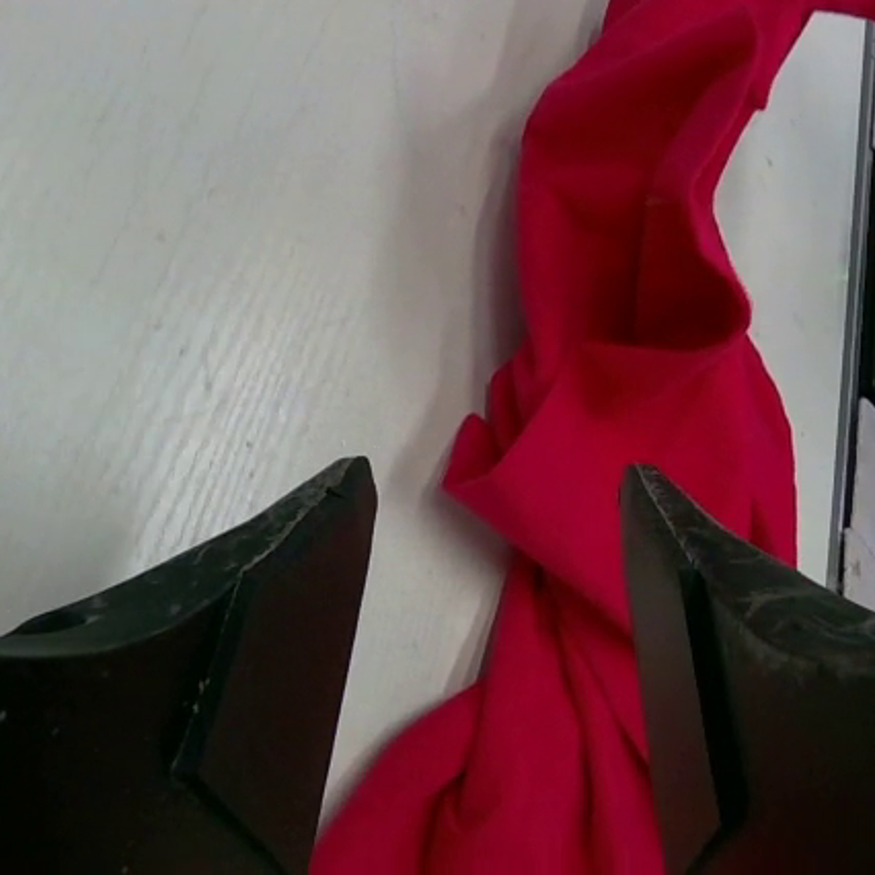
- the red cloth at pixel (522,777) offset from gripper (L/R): 0.2 inches right
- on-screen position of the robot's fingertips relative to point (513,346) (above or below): below
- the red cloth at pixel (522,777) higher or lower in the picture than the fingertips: lower
